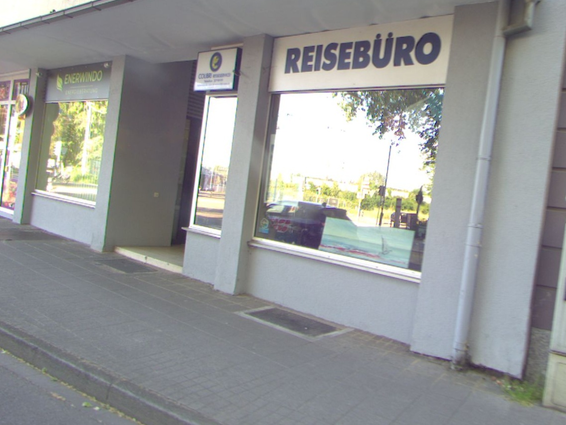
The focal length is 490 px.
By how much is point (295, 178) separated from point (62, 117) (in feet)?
24.9

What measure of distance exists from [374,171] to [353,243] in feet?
13.7

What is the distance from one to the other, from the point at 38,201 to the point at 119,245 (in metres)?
3.24

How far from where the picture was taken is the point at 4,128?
40.8 ft

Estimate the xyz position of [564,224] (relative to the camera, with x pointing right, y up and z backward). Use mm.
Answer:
(2251, -92, -3647)

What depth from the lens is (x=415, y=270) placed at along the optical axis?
4.95 meters

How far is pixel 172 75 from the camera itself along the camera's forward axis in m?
9.19

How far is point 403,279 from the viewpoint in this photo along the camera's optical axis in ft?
15.4

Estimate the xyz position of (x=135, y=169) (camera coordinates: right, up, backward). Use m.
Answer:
(-2.46, 0.71, -8.92)

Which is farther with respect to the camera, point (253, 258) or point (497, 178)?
point (253, 258)

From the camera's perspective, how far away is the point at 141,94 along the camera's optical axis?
884cm

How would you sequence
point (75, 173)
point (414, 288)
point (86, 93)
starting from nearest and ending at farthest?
point (414, 288) → point (86, 93) → point (75, 173)

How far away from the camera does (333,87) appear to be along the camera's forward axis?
18.2 feet

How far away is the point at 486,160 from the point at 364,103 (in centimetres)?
301

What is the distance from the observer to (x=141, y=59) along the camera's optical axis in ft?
28.6

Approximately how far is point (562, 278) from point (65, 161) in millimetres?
10702

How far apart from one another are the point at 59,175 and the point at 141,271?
5.17 meters

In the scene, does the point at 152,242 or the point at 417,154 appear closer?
the point at 152,242

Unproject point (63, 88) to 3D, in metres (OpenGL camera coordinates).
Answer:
(-4.23, 2.35, -10.49)

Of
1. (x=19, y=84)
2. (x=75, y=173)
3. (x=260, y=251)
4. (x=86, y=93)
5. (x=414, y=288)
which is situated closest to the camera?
(x=414, y=288)

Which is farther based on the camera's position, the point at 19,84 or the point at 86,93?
the point at 19,84

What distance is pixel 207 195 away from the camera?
7.19 meters

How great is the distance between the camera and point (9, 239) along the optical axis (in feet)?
30.5
